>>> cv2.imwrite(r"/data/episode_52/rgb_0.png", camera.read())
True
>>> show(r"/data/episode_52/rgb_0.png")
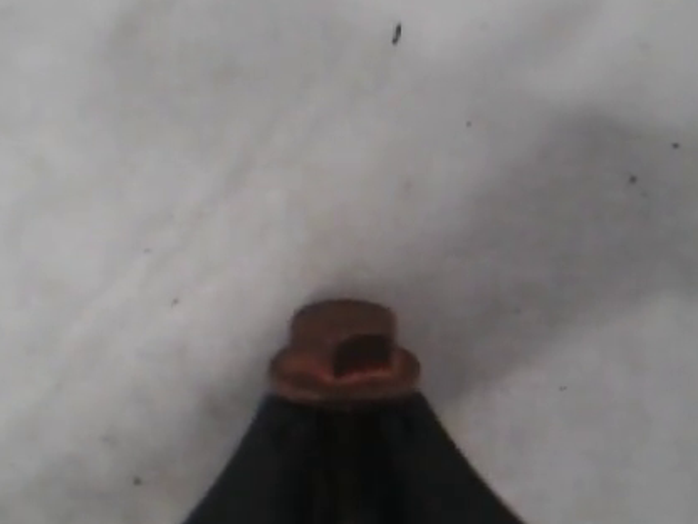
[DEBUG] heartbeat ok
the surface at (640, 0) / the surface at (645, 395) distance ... 62 mm
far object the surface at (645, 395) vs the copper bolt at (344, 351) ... The surface at (645, 395)
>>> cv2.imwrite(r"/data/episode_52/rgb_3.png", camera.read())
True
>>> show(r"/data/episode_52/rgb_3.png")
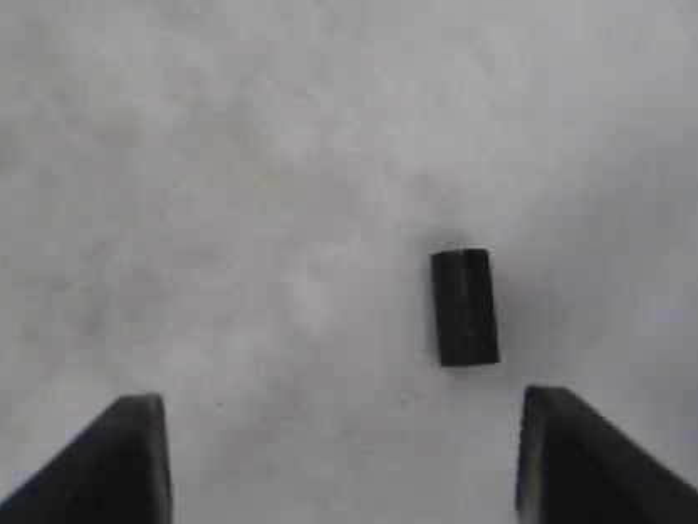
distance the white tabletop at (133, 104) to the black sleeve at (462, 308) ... 118 mm
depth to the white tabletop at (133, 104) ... 250 mm
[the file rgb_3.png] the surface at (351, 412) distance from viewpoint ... 254 mm
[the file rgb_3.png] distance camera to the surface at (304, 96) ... 267 mm
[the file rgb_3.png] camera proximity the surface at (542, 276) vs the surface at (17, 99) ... The surface at (17, 99)
